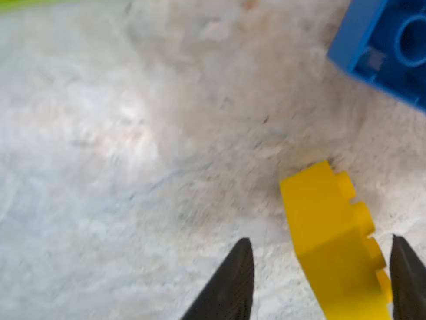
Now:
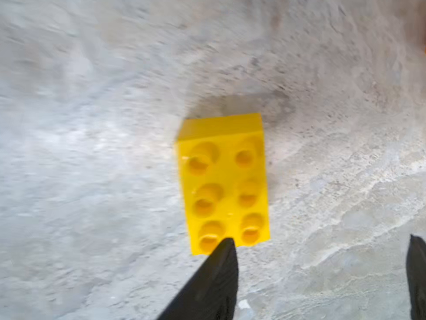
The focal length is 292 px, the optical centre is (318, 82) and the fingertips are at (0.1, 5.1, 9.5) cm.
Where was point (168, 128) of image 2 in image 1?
[226, 222]
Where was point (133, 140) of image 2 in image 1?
[185, 232]
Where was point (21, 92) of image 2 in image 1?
[72, 178]
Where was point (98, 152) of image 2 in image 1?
[145, 244]
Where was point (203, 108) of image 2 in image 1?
[267, 203]
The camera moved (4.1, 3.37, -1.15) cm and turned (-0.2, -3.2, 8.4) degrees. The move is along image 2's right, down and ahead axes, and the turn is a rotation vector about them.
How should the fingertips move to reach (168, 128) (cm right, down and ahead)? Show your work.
Same point in image 1: (226, 222)
Lens distortion: small
With the camera's turn undone = (226, 222) rotated by (0.2, 3.2, -8.4) degrees = (265, 229)
Parallax in y = 229 - 128 = 101 px
Pixels from centre = 229 - 82 = 147 px
Depth = (focal length * move down - pixels from centre * move ahead) / parallax = (292 * 3.37 - 147 * (-1.15)) / 101 = (984.04 - (-169.05)) / 101 = 1153.09 / 101 = 11.4 cm
Right of the camera = (x - centre x) * depth / focal length = (168 - 318) * 11.4 / 292 = -5.9 cm
Down from the camera = (y - centre y) * depth / focal length = (128 - 82) * 11.4 / 292 = 1.8 cm
Offset = (right, down, depth) - fingertips = (-5.9, 1.8, 11.4) - (0.1, 5.1, 9.5) = (-6.0, -3.3, 1.9) cm
Is that point where the fingertips would close? no
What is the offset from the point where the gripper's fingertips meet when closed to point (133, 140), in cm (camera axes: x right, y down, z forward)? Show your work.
Same point in image 1: (185, 232)
Lens distortion: small
With the camera's turn undone = (185, 232) rotated by (0.2, 3.2, -8.4) degrees = (227, 244)
Parallax in y = 244 - 140 = 104 px
Pixels from centre = 244 - 82 = 162 px
Depth = (focal length * move down - pixels from centre * move ahead) / parallax = (292 * 3.37 - 162 * (-1.15)) / 104 = (984.04 - (-186.3)) / 104 = 1170.34 / 104 = 11.3 cm
Right of the camera = (x - centre x) * depth / focal length = (133 - 318) * 11.3 / 292 = -7.2 cm
Down from the camera = (y - centre y) * depth / focal length = (140 - 82) * 11.3 / 292 = 2.2 cm
Offset = (right, down, depth) - fingertips = (-7.2, 2.2, 11.3) - (0.1, 5.1, 9.5) = (-7.3, -2.9, 1.8) cm
Is that point where the fingertips would close? no
